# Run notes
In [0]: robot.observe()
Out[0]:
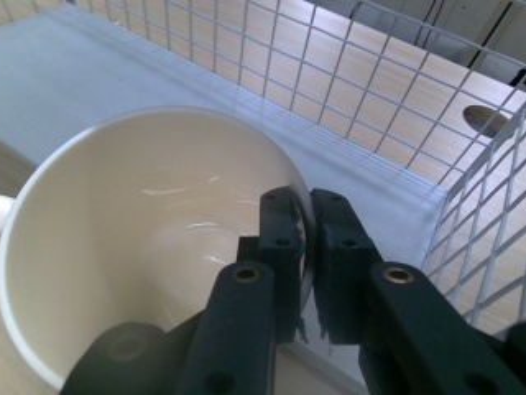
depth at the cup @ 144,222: 6 inches.
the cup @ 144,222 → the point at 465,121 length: 13 inches.
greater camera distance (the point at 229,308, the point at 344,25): The point at 344,25.
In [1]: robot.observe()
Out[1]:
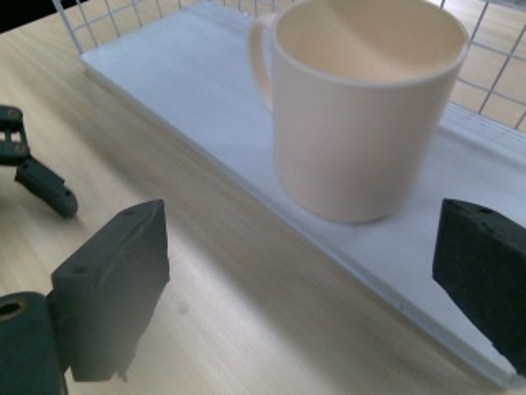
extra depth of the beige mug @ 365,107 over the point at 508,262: 3 inches.
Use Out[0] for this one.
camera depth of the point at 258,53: 14 inches.
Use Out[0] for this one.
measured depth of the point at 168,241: 7 inches.
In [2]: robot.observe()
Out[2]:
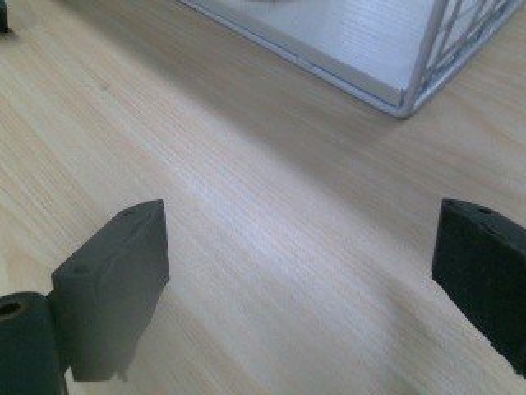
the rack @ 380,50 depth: 7 inches.
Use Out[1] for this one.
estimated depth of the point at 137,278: 3 inches.
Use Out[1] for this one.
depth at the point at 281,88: 7 inches.
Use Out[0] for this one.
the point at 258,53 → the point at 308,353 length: 11 inches.
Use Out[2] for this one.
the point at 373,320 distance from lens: 5 inches.
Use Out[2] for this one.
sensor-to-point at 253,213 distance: 6 inches.
